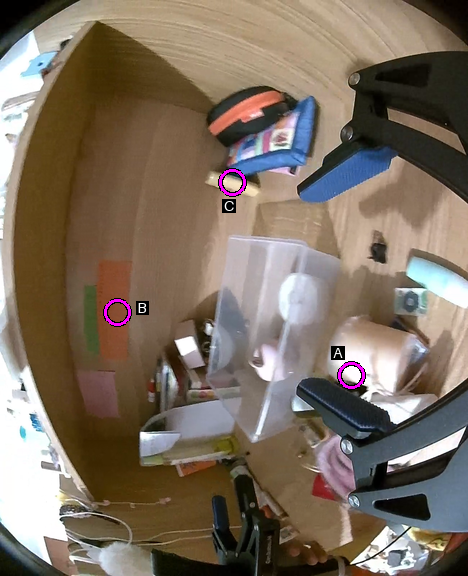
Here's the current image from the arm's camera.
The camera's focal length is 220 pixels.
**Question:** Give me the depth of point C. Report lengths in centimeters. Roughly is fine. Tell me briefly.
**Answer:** The depth at point C is 36 cm.

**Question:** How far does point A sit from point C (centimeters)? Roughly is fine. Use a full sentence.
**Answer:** Going straight from point C to point A covers 34 cm.

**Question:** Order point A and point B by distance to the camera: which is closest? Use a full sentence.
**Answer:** Depth-wise, of point A and point B, the nearer is point A.

